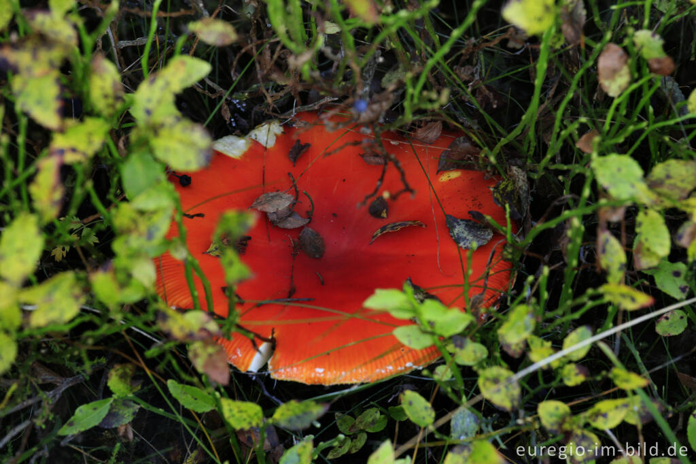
From the lens, the fly agaric mushroom is about 357 millimeters away.
The camera sees point (503,386) at a depth of 254 millimeters.
The green leaf with brown spots located at (105,86) sits 243 millimeters from the camera.
The z-distance from the camera to point (157,114) is 232 millimeters.
Point (403,214) lies at roughly 359 millimeters from the camera.
The distance separating point (403,214) and point (157,114) is roughly 155 millimeters.
